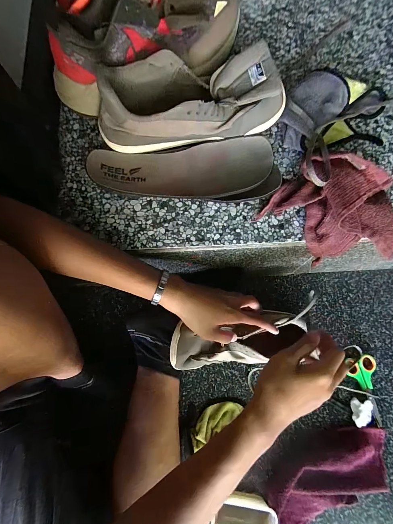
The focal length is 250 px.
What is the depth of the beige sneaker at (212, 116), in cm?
36.6
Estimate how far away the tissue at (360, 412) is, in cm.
47.5
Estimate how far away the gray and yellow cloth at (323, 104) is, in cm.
38.7
